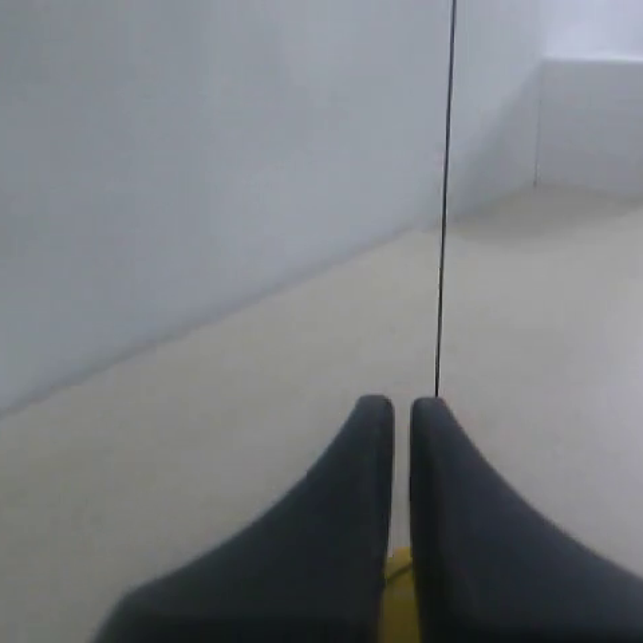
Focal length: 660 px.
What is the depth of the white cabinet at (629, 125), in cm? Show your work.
Real size ≈ 22.8 cm
Endpoints: (625, 195), (634, 56)
Size in pixels = sqrt((634 - 625)^2 + (195 - 56)^2) = 139 px
Distance = focal length * real size / size in pixels = 660 * 22.8 / 139 = 108.3 cm
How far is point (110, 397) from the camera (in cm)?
61.1
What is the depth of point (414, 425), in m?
0.107
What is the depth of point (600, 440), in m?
0.533
